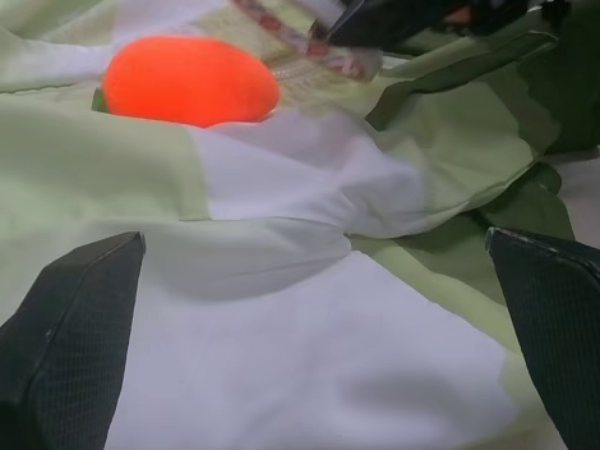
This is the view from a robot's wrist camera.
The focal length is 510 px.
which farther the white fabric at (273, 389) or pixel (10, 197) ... pixel (10, 197)
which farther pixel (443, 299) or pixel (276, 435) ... pixel (443, 299)
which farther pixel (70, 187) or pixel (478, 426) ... pixel (70, 187)
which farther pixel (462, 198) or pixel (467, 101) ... pixel (467, 101)
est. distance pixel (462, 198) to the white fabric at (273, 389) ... 11 cm
